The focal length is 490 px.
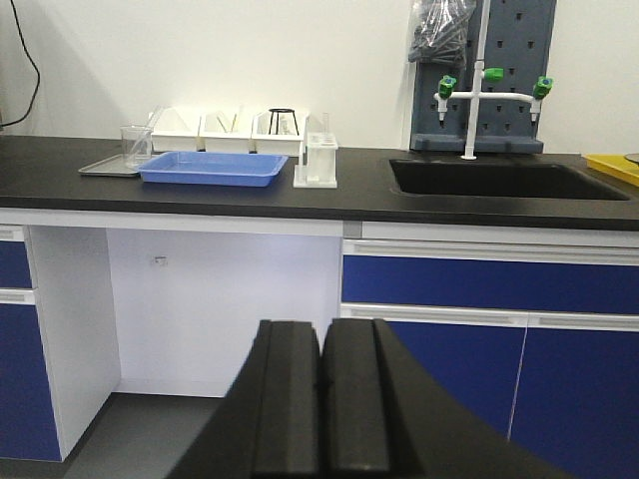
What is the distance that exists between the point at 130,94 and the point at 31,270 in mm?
791

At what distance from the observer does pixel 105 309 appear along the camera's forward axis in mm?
1416

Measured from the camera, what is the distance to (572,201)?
106.2cm

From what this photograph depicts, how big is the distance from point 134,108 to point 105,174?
1.896ft

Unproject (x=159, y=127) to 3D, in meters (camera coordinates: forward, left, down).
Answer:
(1.517, 0.482, -0.296)

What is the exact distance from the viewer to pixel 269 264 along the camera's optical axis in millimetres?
1413

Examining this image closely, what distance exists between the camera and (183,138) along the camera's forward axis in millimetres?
1465

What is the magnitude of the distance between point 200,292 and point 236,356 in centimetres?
23.2

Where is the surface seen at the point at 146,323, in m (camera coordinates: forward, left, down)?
(1.486, 0.510, 0.298)

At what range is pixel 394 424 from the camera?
0.259 ft

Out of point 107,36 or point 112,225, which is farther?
point 107,36

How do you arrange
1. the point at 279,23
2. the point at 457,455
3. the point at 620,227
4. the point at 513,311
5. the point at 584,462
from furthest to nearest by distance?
the point at 279,23 → the point at 584,462 → the point at 513,311 → the point at 620,227 → the point at 457,455

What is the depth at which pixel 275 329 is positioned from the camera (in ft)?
0.349

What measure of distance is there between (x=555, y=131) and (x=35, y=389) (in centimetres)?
164.7

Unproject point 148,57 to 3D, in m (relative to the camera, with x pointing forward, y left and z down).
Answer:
(1.613, 0.546, -0.540)

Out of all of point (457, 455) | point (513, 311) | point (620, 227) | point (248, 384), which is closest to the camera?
point (457, 455)

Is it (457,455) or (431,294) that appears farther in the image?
(431,294)

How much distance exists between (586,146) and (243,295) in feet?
3.944

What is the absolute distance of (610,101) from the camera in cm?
157.9

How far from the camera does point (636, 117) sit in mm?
1588

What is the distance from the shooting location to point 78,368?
4.210ft

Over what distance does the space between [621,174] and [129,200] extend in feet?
3.782
